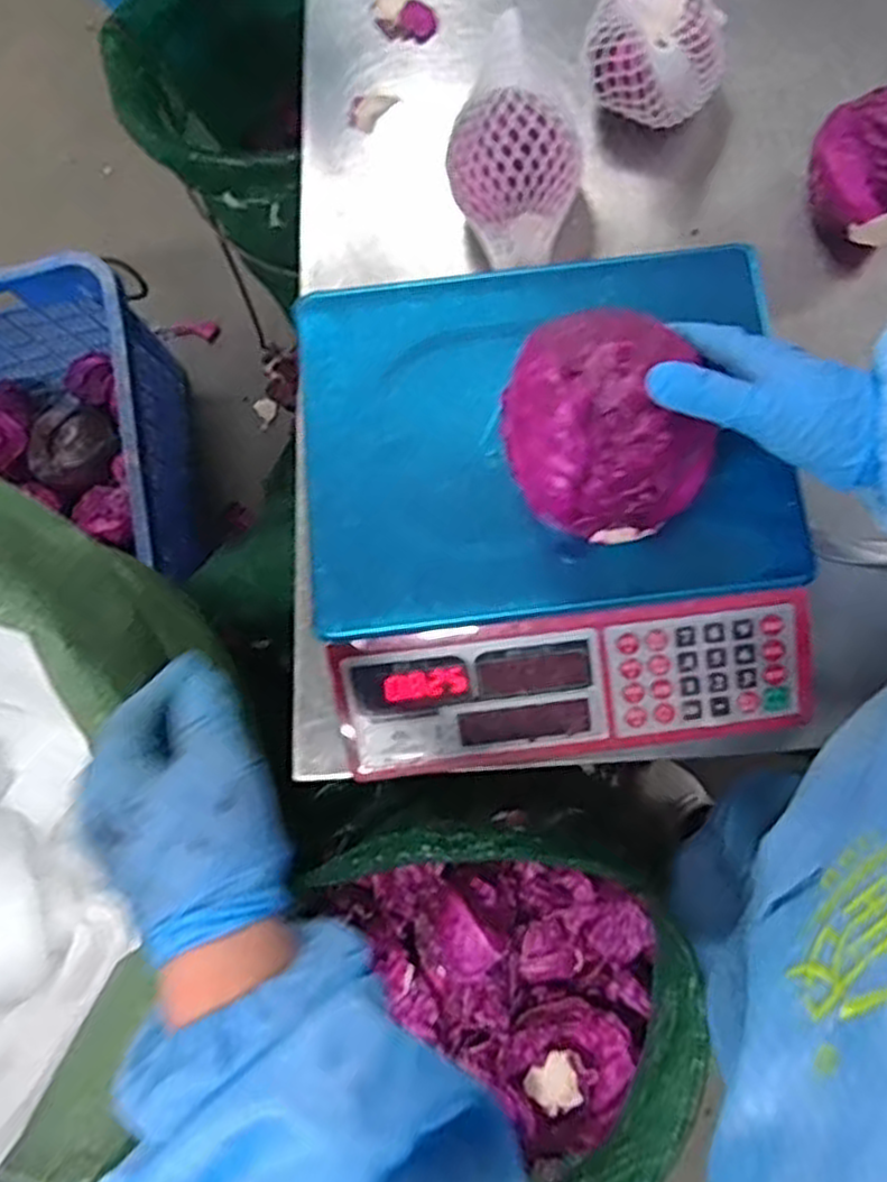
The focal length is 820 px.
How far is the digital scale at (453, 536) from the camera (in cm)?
54.2
